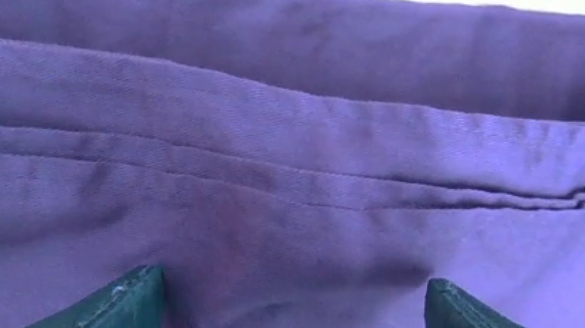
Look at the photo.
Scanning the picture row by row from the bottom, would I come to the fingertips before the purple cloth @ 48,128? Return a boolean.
true
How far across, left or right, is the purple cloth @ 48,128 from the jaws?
71 mm to the left
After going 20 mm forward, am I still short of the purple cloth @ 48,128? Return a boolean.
true
